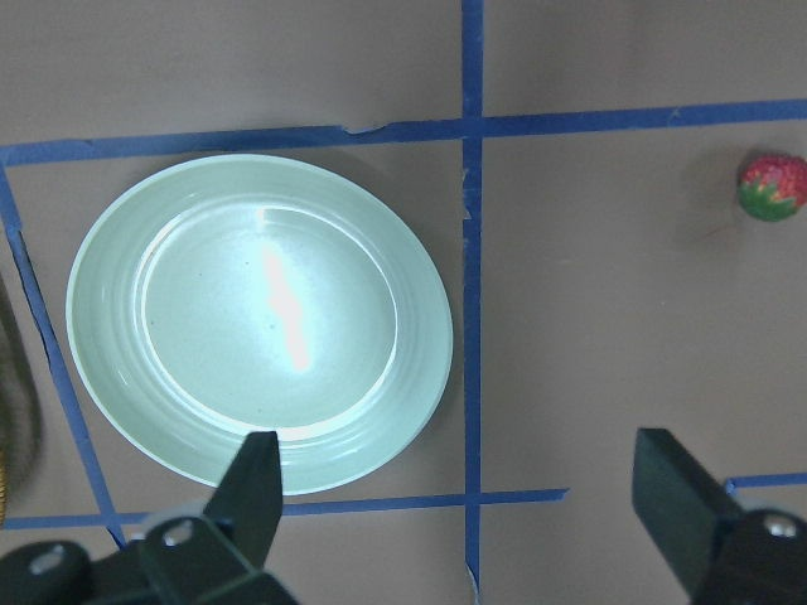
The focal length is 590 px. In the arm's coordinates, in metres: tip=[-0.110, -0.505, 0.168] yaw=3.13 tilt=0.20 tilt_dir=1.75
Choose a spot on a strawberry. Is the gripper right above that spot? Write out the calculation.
Strawberry: at (774, 179)
Going straight down, the gripper lands at: (430, 265)
Gap right in the image ≈ 0.164 m
Gap up in the image ≈ 0.038 m
Image right, in the arm's axes = (cos(yaw), sin(yaw)) = (cos(3.13), sin(3.13)) = (-1.000, 0.012)
Image up, in the arm's axes = (-sin(yaw), cos(yaw)) = (-0.012, -1.000)
Move = gap right × image right + gap up × image up = 0.164 × (-1.000, 0.012) + 0.038 × (-0.012, -1.000) = (-0.164, -0.036) m
Target = tip + move = (-0.110, -0.505) + (-0.164, -0.036) = (-0.274, -0.541) m
Distance to move = √((-0.164)² + (-0.036)²) = 0.168 m
Lined up (within 0.02 m)? 0.168 ≥ 0.02, so no
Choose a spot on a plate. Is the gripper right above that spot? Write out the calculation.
Plate: at (250, 295)
Going straight down, the gripper lands at: (430, 265)
Gap right in the image ≈ -0.096 m
Gap up in the image ≈ -0.020 m
Image right, in the arm's axes = (cos(yaw), sin(yaw)) = (cos(3.13), sin(3.13)) = (-1.000, 0.012)
Image up, in the arm's axes = (-sin(yaw), cos(yaw)) = (-0.012, -1.000)
Move = gap right × image right + gap up × image up = -0.096 × (-1.000, 0.012) + (-0.020) × (-0.012, -1.000) = (0.096, 0.019) m
Target = tip + move = (-0.110, -0.505) + (0.096, 0.019) = (-0.014, -0.486) m
Distance to move = √(0.096² + 0.019²) = 0.098 m
Lined up (within 0.02 m)? 0.098 ≥ 0.02, so no
